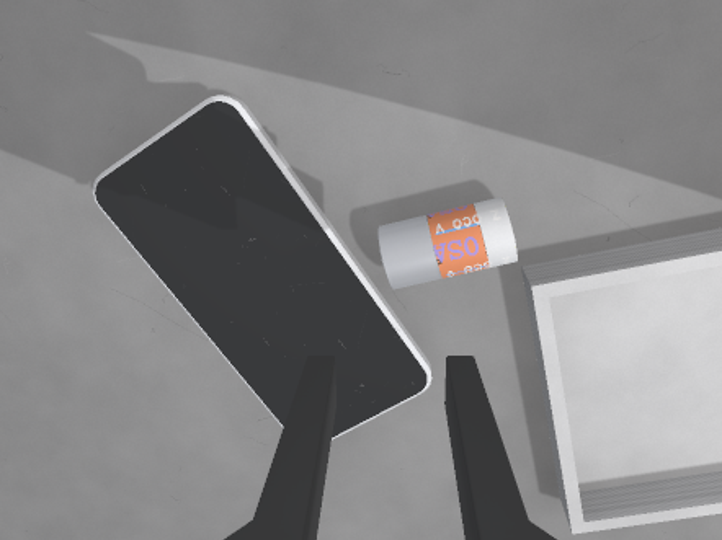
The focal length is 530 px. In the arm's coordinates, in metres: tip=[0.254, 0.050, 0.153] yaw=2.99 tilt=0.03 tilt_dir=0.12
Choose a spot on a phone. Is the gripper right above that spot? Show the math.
Phone: at (258, 263)
Going straight down, the gripper lands at: (395, 279)
Gap right in the picture: about -0.057 m
Gap up in the picture: about -0.002 m
Picture right, in the arm's axes = (cos(yaw), sin(yaw)) = (cos(2.99), sin(2.99)) = (-0.989, 0.151)
Picture up, in the arm's axes = (-sin(yaw), cos(yaw)) = (-0.151, -0.989)
Move = gap right * picture right + gap up * picture up = -0.057 * (-0.989, 0.151) + (-0.002) * (-0.151, -0.989) = (0.057, -0.007) m
Target = tip + move = (0.254, 0.050) + (0.057, -0.007) = (0.311, 0.043) m
Length of the move = sqrt(0.057^2 + (-0.007)^2) = 0.057 m
Lined up (within 0.02 m)? 0.057 >= 0.02, so no
